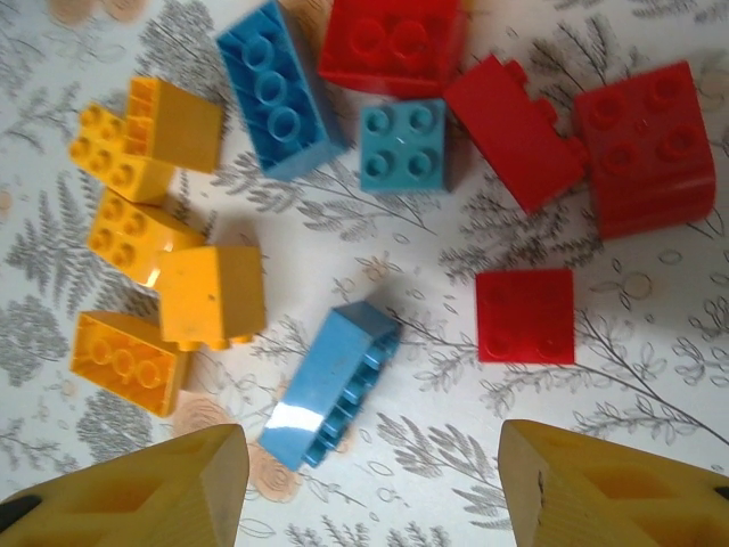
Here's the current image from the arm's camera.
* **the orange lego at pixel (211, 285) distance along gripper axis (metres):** 0.090
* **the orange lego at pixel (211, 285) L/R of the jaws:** left
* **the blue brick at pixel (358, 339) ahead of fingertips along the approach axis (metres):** 0.062
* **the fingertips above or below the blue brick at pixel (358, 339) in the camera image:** below
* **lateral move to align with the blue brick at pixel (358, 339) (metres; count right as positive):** -0.004
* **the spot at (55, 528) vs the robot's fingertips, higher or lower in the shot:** lower
